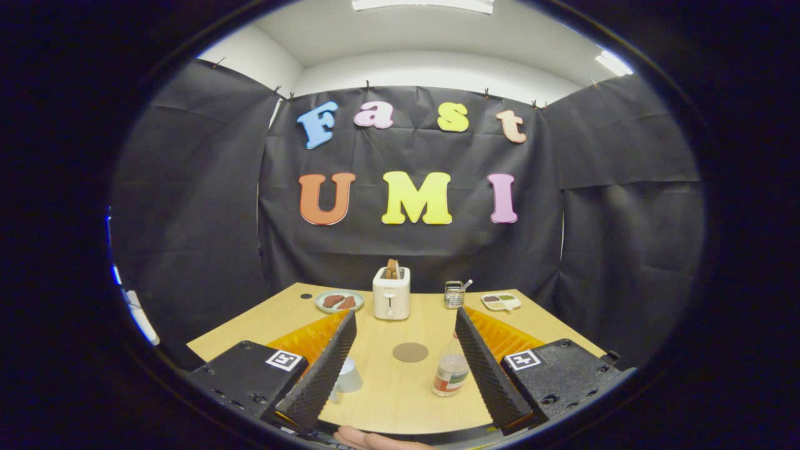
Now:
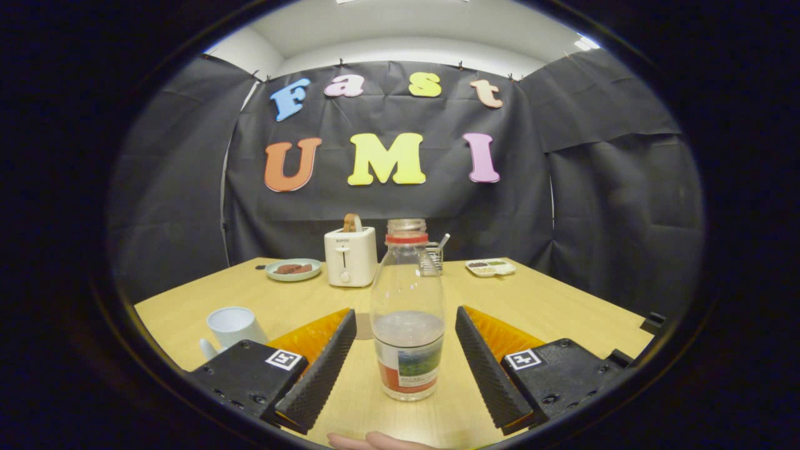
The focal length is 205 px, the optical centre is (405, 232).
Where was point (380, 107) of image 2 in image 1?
[410, 142]
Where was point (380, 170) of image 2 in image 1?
[411, 210]
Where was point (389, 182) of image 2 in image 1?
[419, 222]
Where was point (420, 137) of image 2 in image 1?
[448, 177]
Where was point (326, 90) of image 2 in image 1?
[355, 118]
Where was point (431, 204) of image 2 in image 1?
[456, 243]
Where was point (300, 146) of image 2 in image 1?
[335, 180]
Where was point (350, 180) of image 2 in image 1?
[384, 219]
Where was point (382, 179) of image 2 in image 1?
[413, 219]
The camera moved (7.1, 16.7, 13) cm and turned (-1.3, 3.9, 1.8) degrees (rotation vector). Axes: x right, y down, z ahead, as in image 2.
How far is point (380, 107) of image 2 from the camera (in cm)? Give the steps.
Same point in image 1: (410, 142)
Lens distortion: too large to triangulate
Estimated depth: about 86.7 cm
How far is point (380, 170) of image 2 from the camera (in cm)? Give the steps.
Same point in image 1: (411, 210)
Lens distortion: too large to triangulate
Estimated depth: about 86.6 cm
